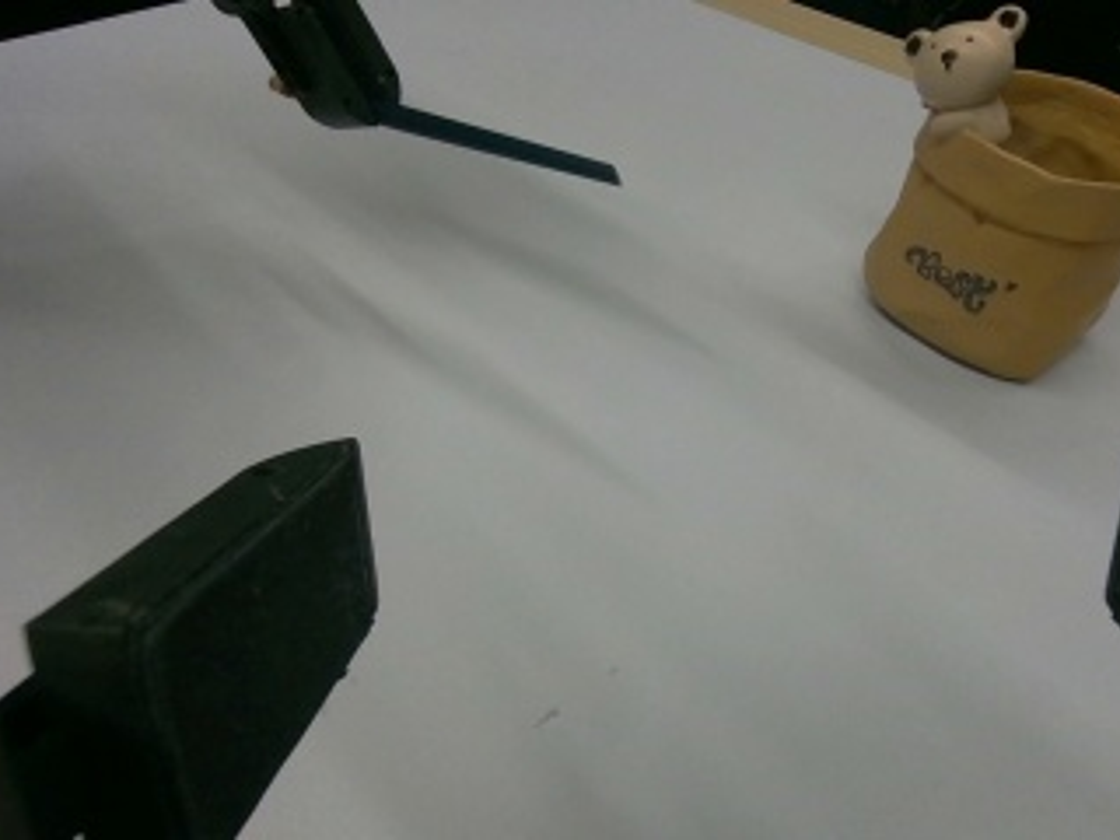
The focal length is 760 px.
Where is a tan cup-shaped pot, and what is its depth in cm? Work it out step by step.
Position in the image: (1002, 250)
Opposite edges: (951, 355), (1086, 86)
Size in pixels = √((1086 − 951)² + (355 − 86)²) = 301 px
True size ≈ 9.8 cm
Distance from the camera = focal length × true size ÷ size in pixels = 760 × 9.8 ÷ 301 = 24.7 cm
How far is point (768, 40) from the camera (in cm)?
46.9
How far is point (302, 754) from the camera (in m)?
0.174
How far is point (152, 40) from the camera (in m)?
0.446
